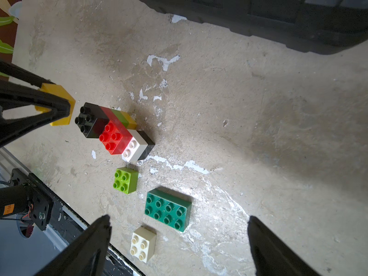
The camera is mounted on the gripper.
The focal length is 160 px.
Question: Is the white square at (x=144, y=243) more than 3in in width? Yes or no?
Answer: no

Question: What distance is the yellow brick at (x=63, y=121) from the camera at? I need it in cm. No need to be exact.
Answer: Around 18cm.

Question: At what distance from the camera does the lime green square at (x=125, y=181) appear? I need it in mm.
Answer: It's roughly 242mm from the lens.

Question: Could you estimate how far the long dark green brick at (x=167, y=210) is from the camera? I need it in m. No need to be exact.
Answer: Looks like 0.21m.

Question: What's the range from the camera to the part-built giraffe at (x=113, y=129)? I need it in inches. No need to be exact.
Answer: 8in.

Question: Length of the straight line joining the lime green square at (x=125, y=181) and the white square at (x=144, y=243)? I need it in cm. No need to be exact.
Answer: About 9cm.

